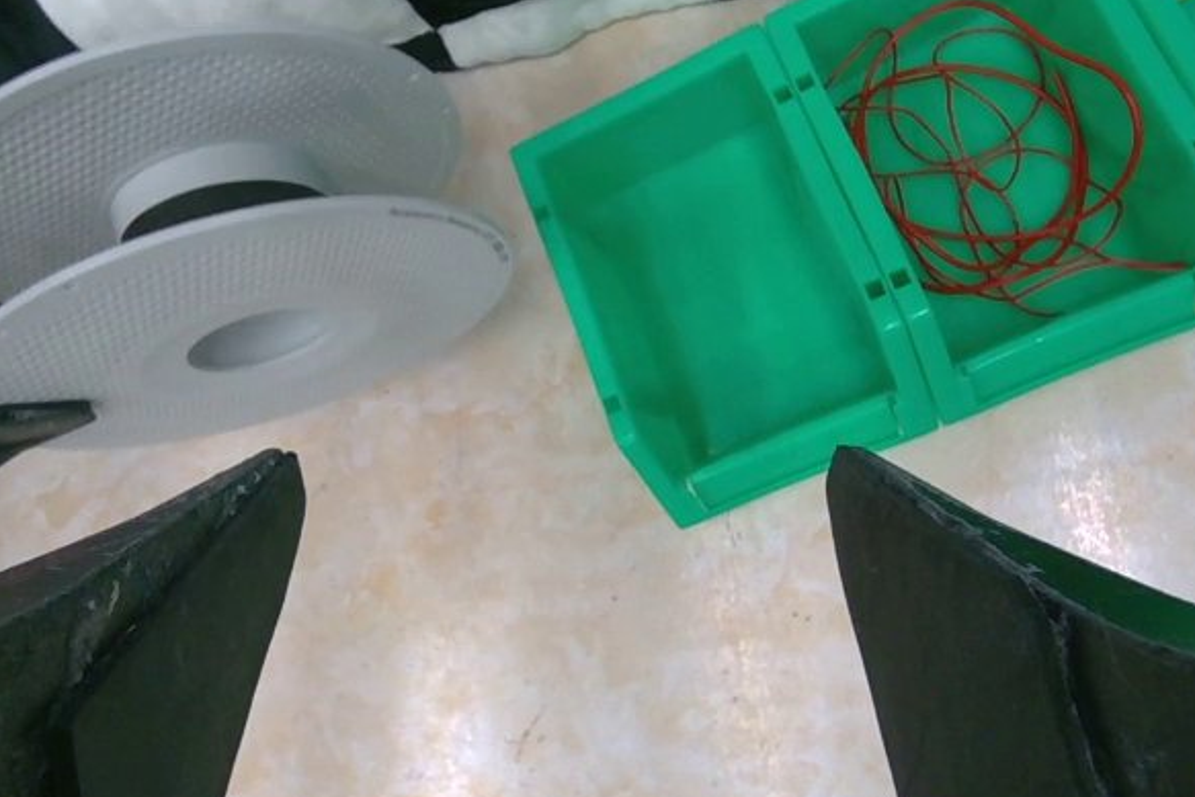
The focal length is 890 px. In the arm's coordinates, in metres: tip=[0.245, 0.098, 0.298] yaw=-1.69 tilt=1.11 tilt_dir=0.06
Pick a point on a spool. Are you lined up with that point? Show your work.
Spool: at (179, 193)
Where the gripper would land, going straight down: (774, 506)
Error right in the picture ~ -0.174 m
Error up in the picture ~ 0.102 m
Picture right, in the arm's axes = (cos(yaw), sin(yaw)) = (cos(-1.69), sin(-1.69)) = (-0.119, -0.993)
Picture up, in the arm's axes = (-sin(yaw), cos(yaw)) = (0.993, -0.119)
Move = error right * picture right + error up * picture up = -0.174 * (-0.119, -0.993) + 0.102 * (0.993, -0.119) = (0.122, 0.161) m
New position = tip + move = (0.245, 0.098) + (0.122, 0.161) = (0.367, 0.259) m
Distance to move = sqrt(0.122**2 + 0.161**2) = 0.202 m
Lined up (within 0.02 m)? 0.202 >= 0.02, so no
